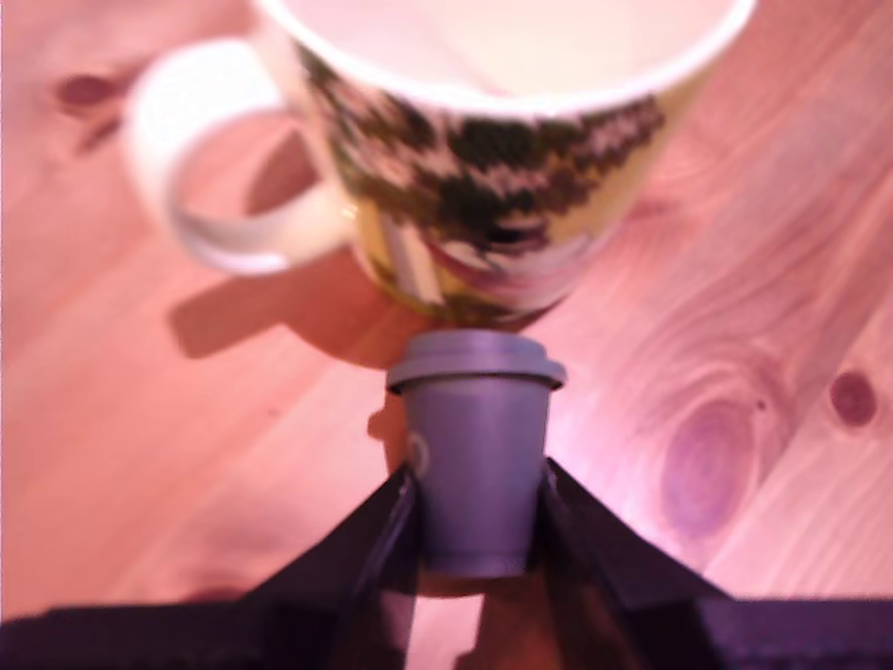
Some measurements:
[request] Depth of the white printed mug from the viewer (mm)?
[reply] 103 millimetres
